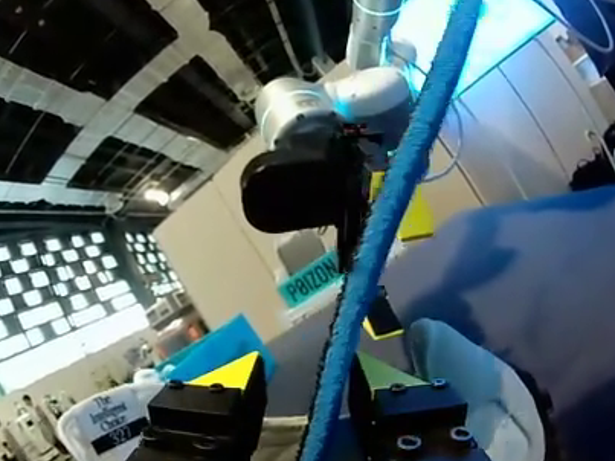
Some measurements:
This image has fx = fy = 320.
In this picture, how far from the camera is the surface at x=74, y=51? 351.3 cm from the camera.
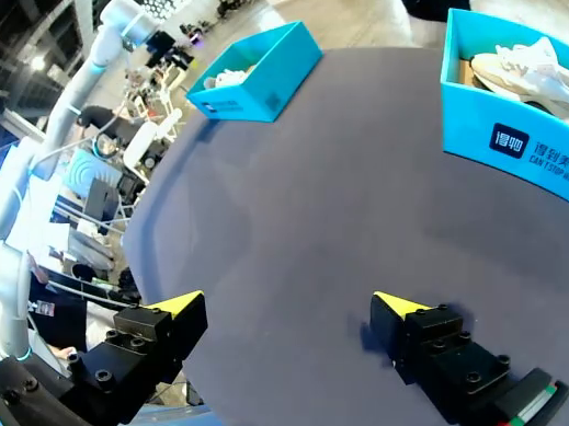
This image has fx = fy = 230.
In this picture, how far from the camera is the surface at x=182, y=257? 55.0 cm from the camera.
